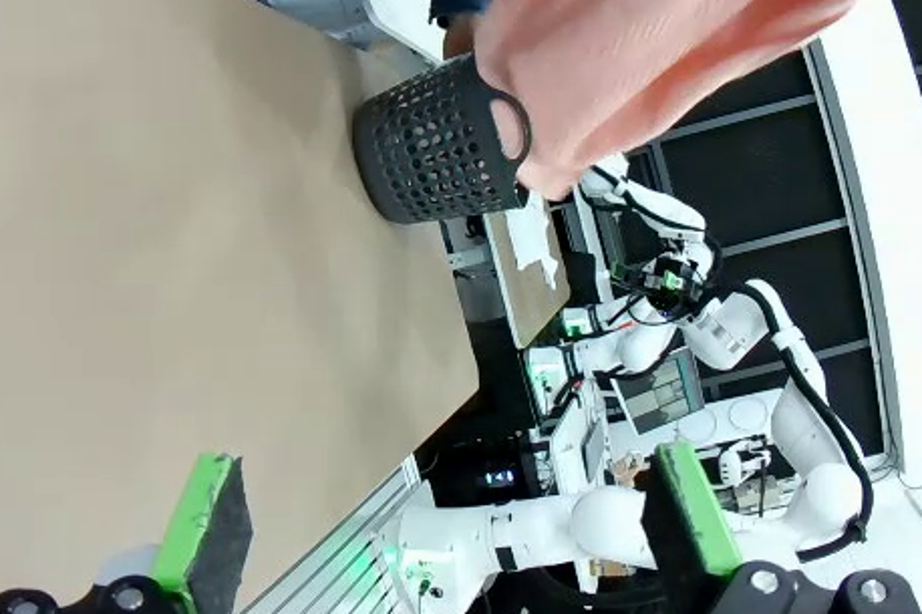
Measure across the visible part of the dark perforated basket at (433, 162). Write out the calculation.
Physical size ≈ 20.1 cm
Opposite edges: (431, 73), (454, 216)
Apparent size = √((454 - 431)² + (216 - 73)²) = 145 px
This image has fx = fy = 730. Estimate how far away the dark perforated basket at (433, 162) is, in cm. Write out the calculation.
Distance = focal length × physical size / apparent size = 730 × 20.1 / 145 = 101.2 cm
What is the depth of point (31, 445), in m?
0.392
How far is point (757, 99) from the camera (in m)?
4.024
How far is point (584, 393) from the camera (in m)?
2.754
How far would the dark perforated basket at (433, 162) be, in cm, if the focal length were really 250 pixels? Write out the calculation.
Distance = focal length × physical size / apparent size = 250 × 20.1 / 145 = 34.7 cm
